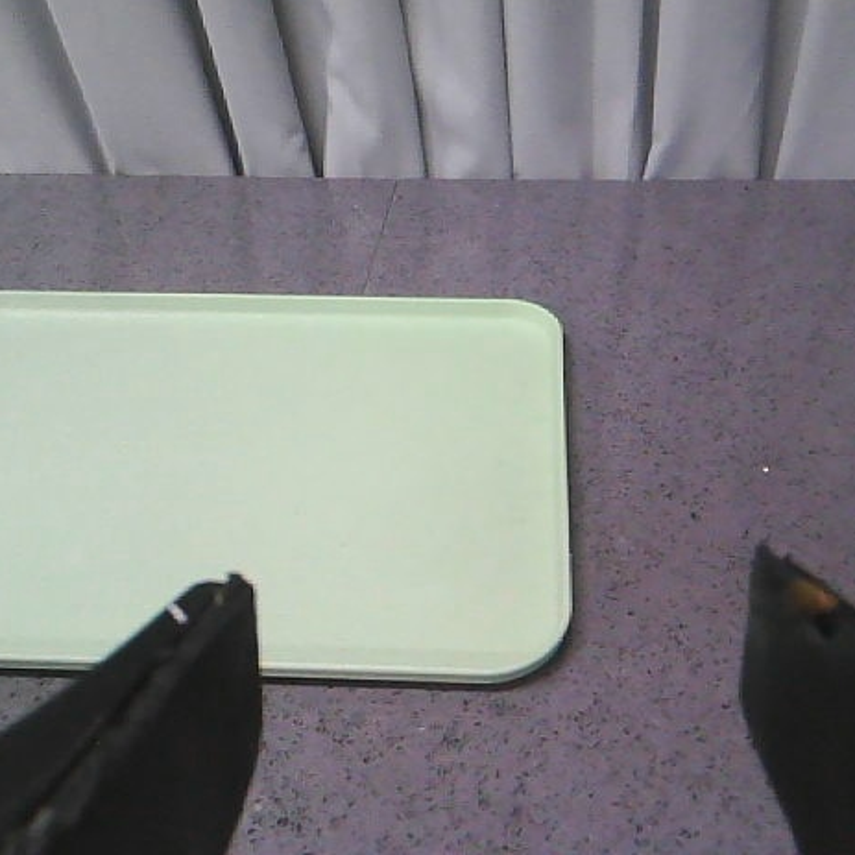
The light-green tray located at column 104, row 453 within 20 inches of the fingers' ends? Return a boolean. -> True
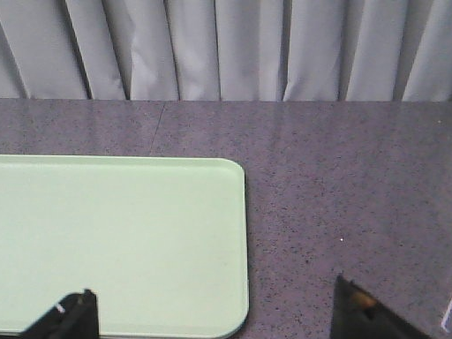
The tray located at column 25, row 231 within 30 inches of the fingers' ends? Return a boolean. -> True
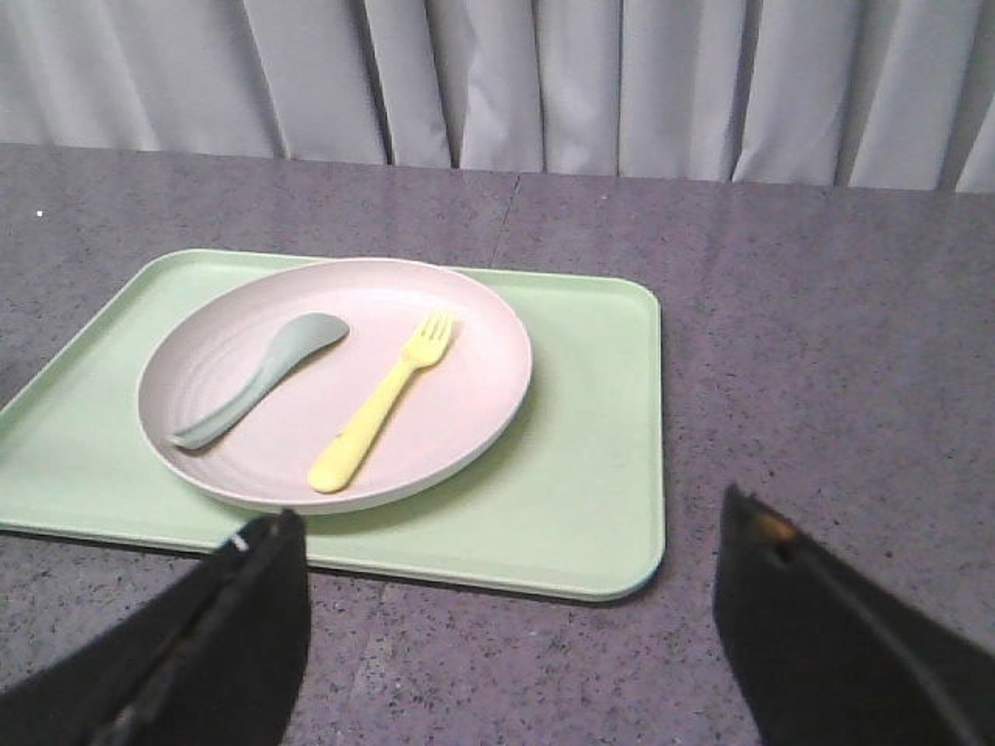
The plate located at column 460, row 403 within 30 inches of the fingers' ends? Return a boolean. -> True
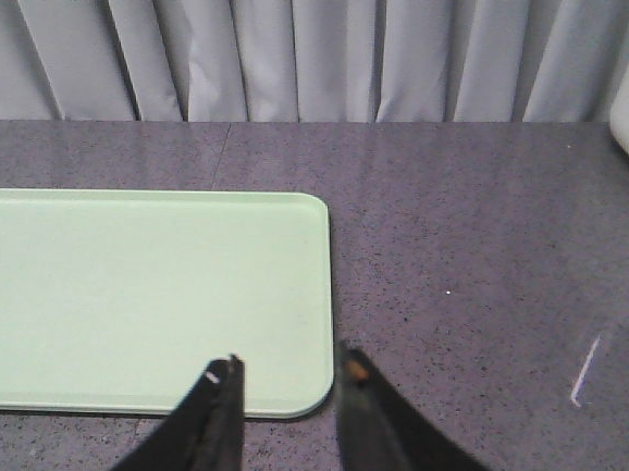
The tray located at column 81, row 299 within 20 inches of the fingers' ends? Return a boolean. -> True
